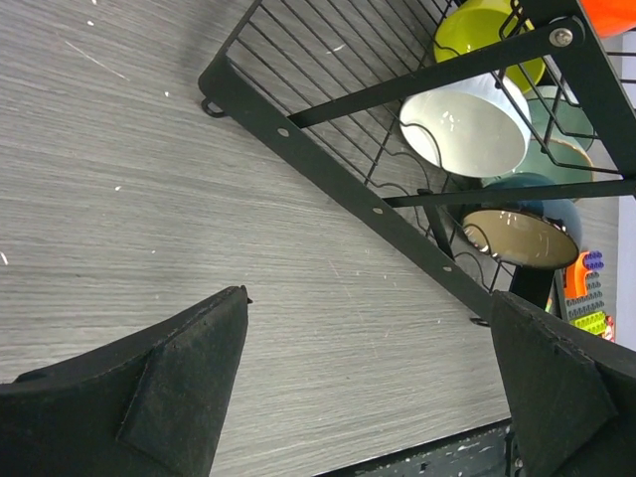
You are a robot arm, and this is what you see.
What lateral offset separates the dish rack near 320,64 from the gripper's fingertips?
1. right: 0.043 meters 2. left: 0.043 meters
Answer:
2
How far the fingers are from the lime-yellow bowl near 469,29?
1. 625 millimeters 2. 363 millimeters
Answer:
2
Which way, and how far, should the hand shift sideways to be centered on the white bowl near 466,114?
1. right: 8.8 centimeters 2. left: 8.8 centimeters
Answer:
1
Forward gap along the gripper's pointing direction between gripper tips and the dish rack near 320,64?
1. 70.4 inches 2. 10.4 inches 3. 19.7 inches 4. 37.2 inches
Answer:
2
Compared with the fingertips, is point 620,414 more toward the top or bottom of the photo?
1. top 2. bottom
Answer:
2
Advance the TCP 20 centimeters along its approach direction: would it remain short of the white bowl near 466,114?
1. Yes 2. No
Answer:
1
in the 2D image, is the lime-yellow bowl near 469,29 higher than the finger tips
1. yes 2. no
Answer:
1
